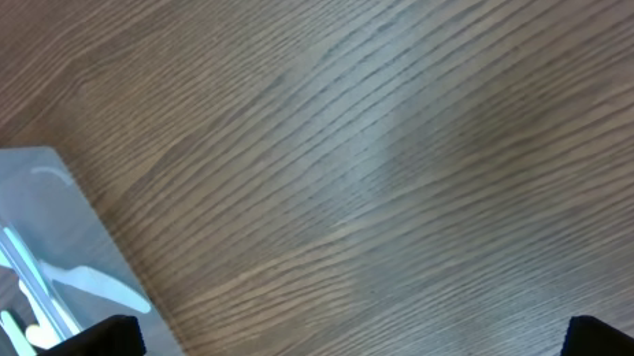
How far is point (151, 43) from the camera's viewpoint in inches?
14.01

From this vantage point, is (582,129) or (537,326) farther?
(537,326)

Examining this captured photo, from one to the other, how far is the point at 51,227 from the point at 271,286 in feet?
0.564

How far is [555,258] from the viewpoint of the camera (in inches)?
12.38

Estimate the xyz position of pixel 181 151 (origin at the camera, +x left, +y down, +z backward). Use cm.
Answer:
(10.9, -2.2, -36.8)

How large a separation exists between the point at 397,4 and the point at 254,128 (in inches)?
5.51

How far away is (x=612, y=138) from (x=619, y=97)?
2.8cm

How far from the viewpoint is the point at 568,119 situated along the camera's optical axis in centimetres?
29.4

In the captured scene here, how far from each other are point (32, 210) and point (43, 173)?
1.67 inches

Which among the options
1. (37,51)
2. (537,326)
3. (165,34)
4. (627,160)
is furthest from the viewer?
(37,51)

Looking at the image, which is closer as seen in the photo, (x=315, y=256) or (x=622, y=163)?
(x=622, y=163)

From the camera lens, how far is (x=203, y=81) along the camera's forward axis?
0.352 m

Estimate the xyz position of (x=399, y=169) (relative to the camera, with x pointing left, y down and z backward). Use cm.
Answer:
(-6.2, -0.7, -32.9)

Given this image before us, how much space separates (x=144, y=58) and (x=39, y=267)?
0.171 m

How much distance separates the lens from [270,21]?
330 millimetres

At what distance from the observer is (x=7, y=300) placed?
43.9 centimetres

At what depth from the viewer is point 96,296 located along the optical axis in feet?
1.216

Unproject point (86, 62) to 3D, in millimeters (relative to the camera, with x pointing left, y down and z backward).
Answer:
(187, -94, -373)

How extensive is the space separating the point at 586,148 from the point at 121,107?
14.06 inches

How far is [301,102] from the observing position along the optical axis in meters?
0.337

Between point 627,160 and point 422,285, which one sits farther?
point 422,285

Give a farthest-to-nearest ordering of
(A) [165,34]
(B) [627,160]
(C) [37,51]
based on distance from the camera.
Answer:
1. (C) [37,51]
2. (A) [165,34]
3. (B) [627,160]

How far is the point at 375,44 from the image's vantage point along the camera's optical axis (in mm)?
315
